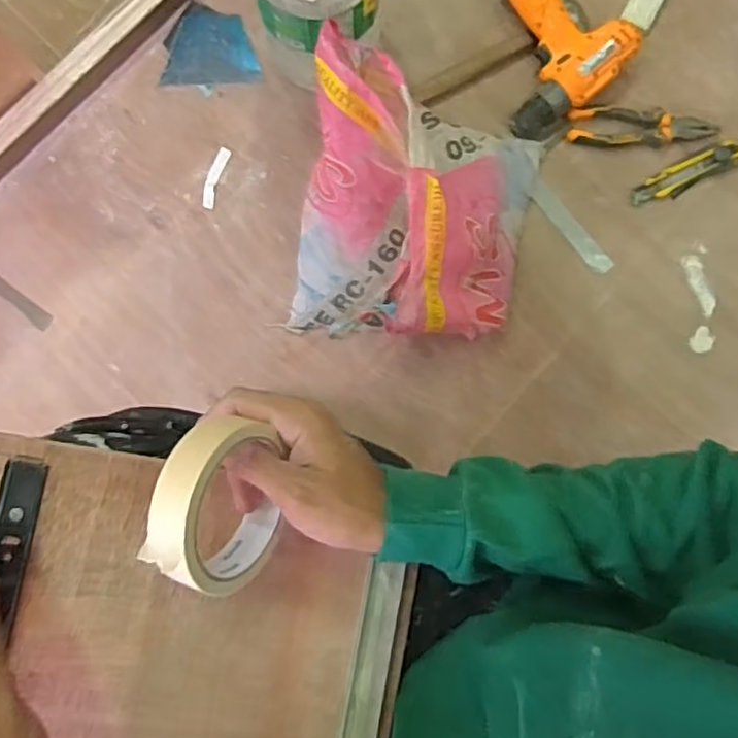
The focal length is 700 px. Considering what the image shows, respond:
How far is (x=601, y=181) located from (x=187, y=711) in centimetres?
77.8

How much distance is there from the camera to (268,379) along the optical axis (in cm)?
88.5

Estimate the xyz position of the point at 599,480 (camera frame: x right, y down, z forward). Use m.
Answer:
(0.135, 0.065, 0.421)

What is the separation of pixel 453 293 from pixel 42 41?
1010mm

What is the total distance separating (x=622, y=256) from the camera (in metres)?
0.912

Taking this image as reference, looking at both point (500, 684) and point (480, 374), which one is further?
point (480, 374)

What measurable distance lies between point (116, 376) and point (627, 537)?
26.49 inches

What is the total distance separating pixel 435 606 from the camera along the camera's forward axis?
0.493 meters

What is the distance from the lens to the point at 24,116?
86.8 cm

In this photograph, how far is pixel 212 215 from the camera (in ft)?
3.000

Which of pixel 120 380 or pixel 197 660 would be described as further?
pixel 120 380

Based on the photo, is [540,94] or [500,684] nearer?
[500,684]

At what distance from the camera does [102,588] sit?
0.430 meters

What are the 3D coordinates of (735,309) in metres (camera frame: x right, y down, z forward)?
(0.472, -0.079, 0.921)

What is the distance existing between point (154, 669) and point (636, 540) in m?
0.300

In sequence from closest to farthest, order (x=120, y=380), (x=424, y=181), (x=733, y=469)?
(x=733, y=469) → (x=424, y=181) → (x=120, y=380)

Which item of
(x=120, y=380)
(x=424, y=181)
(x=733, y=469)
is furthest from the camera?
(x=120, y=380)

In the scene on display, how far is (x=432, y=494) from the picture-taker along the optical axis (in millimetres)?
421

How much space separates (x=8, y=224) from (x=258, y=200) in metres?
0.323

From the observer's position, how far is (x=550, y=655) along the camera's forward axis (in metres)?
0.369

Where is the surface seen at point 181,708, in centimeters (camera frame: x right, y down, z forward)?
(-11.8, 21.1, 44.1)

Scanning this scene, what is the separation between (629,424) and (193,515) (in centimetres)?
69.3

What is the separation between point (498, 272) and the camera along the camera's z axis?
863mm
